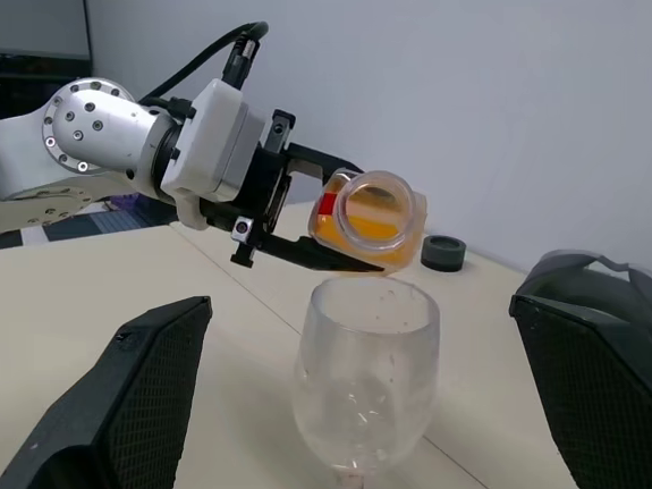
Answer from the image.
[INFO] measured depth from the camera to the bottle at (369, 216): 210 millimeters
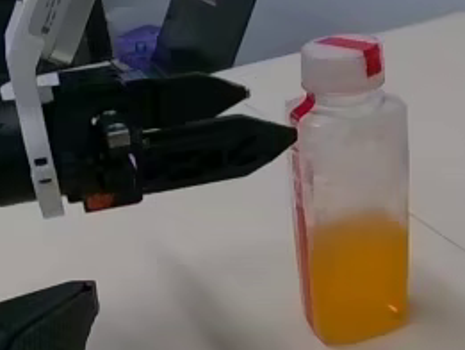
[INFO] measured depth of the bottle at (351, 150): 326 millimeters
